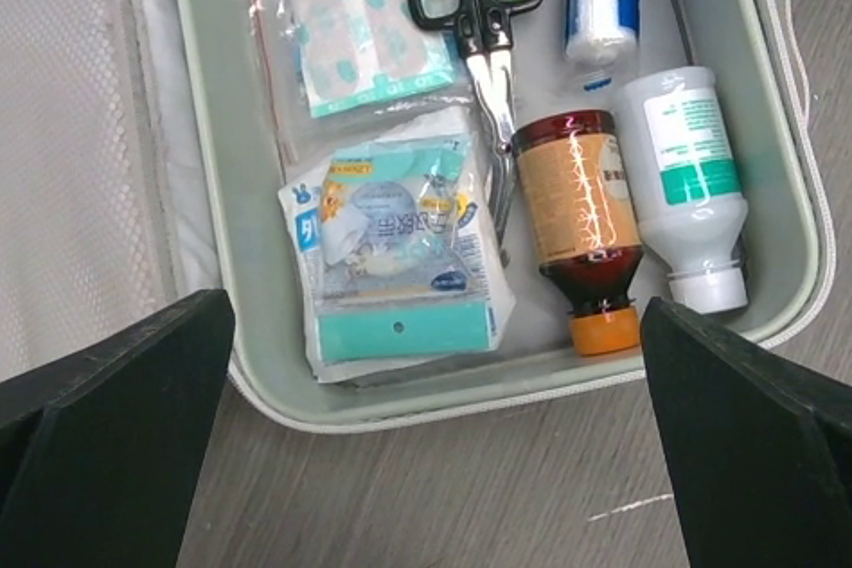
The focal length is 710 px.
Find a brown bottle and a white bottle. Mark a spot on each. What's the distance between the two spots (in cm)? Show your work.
Brown bottle: pixel (574, 178), depth ≈ 28.8 cm
White bottle: pixel (669, 121), depth ≈ 28.3 cm
Gap across the image ≈ 4.4 cm
Depth gap = 28.8 - 28.3 = 0.5 cm
Straight-line distance = √(gap across the image² + depth gap²) = √(4.4² + 0.5²) = 4.4 cm
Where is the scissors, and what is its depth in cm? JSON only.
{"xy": [477, 22], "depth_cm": 32.0}
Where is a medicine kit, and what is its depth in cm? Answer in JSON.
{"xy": [211, 85], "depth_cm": 28.9}
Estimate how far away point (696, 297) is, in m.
0.28
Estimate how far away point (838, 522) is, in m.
0.08
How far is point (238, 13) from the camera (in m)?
0.34
